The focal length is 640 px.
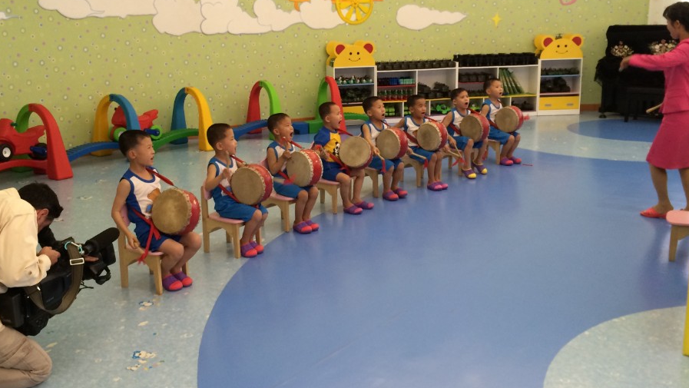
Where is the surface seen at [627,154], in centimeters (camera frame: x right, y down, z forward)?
(354, -49, 816)

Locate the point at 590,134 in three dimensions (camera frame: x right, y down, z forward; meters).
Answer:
(3.69, -0.90, 9.75)

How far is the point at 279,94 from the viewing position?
10.6 m

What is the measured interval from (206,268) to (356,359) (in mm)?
1708

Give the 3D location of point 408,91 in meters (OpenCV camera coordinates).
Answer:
(1.11, -1.77, 11.18)

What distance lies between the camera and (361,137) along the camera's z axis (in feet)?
19.5

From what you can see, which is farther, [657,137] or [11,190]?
[657,137]

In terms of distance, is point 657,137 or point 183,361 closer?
point 183,361

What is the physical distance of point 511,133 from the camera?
777 cm

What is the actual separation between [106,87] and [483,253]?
6.43 metres

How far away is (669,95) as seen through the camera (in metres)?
5.16

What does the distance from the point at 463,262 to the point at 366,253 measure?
73 cm

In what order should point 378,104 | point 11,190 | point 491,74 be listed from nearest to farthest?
point 11,190
point 378,104
point 491,74

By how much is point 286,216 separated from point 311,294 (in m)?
1.33

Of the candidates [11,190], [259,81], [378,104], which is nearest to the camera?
[11,190]

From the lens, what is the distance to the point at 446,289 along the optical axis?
4147mm

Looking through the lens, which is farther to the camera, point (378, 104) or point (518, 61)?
point (518, 61)

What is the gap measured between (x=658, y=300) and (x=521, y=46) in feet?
28.5

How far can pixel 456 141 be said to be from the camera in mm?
7300

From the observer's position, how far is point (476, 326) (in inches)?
143

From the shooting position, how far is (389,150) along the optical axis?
6273 millimetres

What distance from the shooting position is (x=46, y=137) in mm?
7696

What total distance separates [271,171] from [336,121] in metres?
0.85
